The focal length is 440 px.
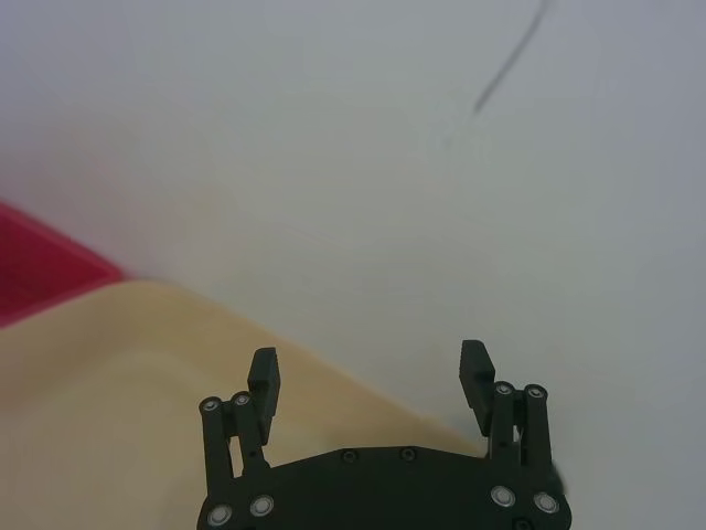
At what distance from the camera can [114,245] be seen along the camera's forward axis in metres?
0.390

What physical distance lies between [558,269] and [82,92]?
391 millimetres

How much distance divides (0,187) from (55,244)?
4.23 inches

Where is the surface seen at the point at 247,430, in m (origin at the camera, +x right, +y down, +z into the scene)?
(-0.035, 0.053, 0.139)

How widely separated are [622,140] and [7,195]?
0.513m

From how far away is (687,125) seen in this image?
0.758 feet

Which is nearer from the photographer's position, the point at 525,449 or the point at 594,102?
the point at 525,449

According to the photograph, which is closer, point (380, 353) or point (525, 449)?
point (525, 449)

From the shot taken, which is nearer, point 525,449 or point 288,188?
point 525,449

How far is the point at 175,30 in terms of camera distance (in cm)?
31.0

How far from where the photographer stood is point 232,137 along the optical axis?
12.75 inches

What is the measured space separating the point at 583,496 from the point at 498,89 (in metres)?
0.297

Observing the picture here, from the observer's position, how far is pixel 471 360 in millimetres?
163

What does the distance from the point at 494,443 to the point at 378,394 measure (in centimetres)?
21.9

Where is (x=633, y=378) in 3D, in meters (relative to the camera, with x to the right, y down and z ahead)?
(0.184, 0.075, 0.284)

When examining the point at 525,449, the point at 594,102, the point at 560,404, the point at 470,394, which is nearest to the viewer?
the point at 525,449

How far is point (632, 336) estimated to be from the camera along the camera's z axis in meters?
0.276

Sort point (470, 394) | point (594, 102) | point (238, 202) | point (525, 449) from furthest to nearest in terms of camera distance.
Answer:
point (238, 202) > point (594, 102) > point (470, 394) > point (525, 449)

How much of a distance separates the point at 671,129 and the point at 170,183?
1.134 feet

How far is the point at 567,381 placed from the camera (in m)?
0.300

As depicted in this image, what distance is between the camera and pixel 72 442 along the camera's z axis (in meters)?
0.298

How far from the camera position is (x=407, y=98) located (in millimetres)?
276

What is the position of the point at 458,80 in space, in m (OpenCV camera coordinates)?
(0.063, -0.113, 0.263)
